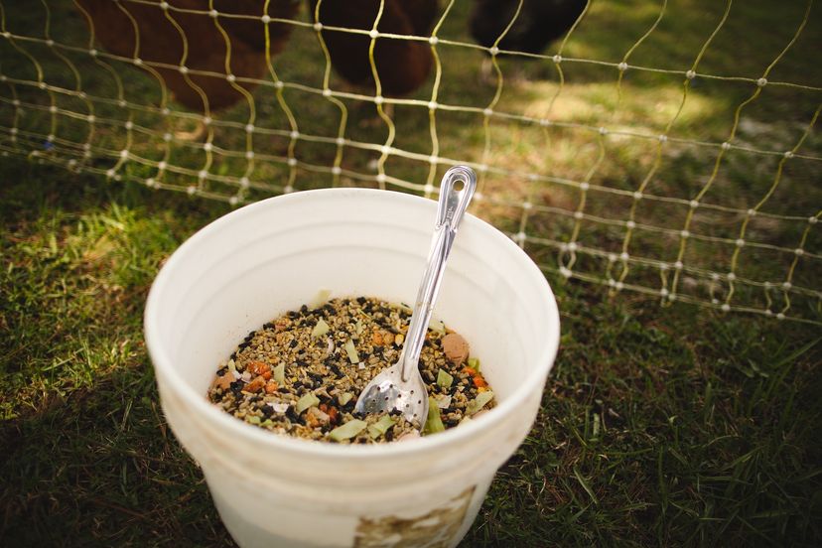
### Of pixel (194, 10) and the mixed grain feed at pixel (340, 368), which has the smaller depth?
mixed grain feed at pixel (340, 368)

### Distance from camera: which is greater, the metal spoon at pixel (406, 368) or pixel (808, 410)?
pixel (808, 410)

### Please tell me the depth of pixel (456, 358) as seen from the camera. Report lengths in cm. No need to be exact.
69

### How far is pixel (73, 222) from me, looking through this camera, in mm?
931

